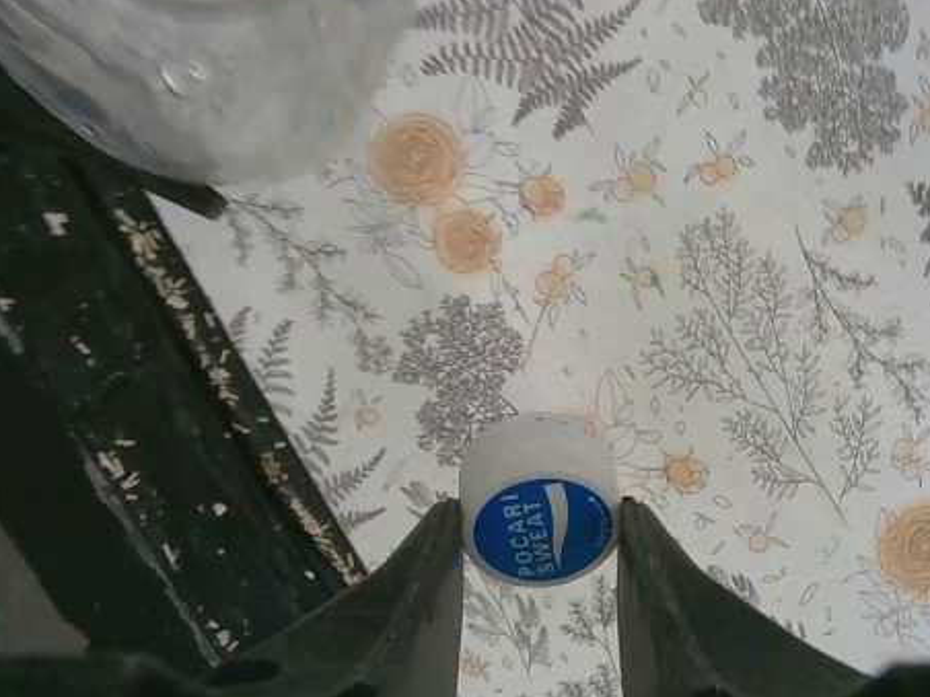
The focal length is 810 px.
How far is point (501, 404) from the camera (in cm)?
36.8
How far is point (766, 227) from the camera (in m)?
0.354
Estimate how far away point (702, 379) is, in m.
0.364
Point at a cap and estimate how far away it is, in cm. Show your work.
Location: (538, 508)
Edges: (540, 416), (540, 584)
Size in pixels = 584 - 416 = 168 px
Actual size ≈ 3.0 cm
Distance = focal length * actual size / size in pixels = 810 * 3.0 / 168 = 14.5 cm
